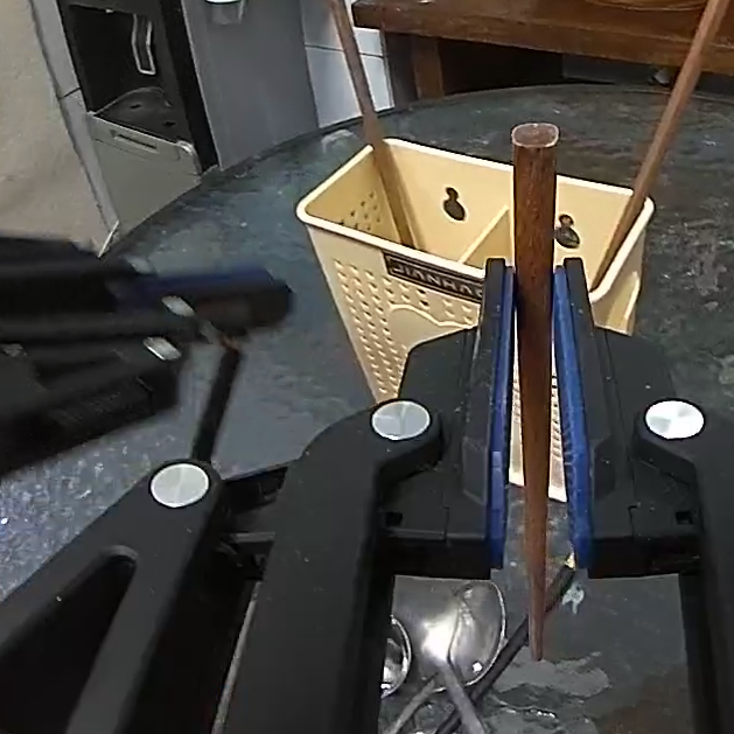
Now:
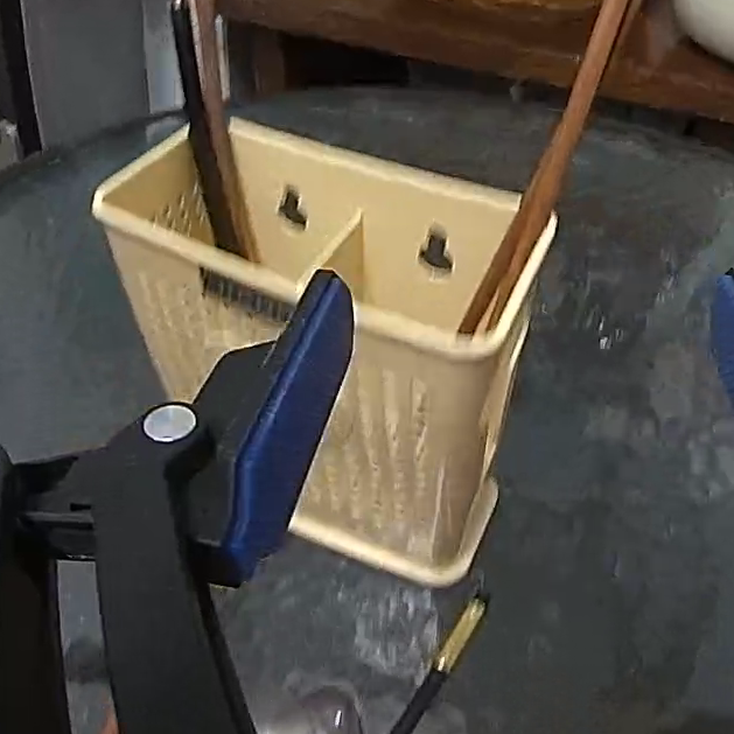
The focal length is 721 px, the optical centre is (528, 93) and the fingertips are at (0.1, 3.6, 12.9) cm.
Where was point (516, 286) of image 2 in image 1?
[613, 264]
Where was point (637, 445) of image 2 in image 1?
out of view
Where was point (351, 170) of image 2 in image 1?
[497, 169]
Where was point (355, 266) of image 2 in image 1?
[506, 250]
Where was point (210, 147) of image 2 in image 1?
[384, 157]
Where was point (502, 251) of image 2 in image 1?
[616, 232]
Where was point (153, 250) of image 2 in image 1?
[347, 246]
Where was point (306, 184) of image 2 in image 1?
[461, 183]
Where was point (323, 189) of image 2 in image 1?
[476, 186]
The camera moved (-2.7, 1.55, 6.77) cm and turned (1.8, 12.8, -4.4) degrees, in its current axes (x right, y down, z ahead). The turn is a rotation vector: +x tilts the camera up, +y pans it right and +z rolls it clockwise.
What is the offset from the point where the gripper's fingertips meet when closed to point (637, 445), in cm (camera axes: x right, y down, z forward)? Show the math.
Match in image 1: out of view, so can't triangulate
Estimated depth ≈ 32.8 cm
Right of the camera ≈ 5.5 cm
Down from the camera ≈ 17.7 cm
From the fingertips = (right, down, depth) − fingertips = (5.5, 17.7, 32.8) − (0.1, 3.6, 12.9) = (5.4, 14.1, 19.9) cm
Between the fingers? no
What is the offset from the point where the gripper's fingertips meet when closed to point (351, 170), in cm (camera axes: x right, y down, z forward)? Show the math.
Match in image 1: (497, 169)
Lens distortion: too large to triangulate
Estimated depth ≈ 25.1 cm
Right of the camera ≈ -6.3 cm
Down from the camera ≈ 2.8 cm
From the fingertips = (right, down, depth) − fingertips = (-6.3, 2.8, 25.1) − (0.1, 3.6, 12.9) = (-6.4, -0.8, 12.2) cm
Between the fingers? no
